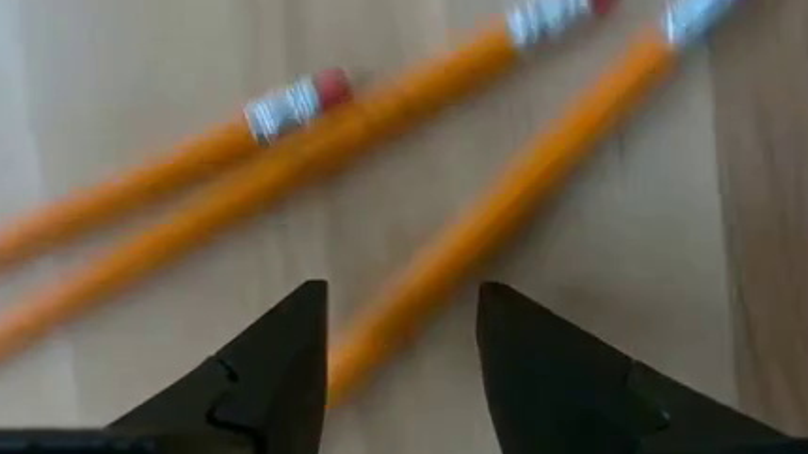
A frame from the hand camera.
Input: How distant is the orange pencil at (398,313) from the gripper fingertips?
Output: The fingertips are 1.0 centimetres from the orange pencil at (398,313).
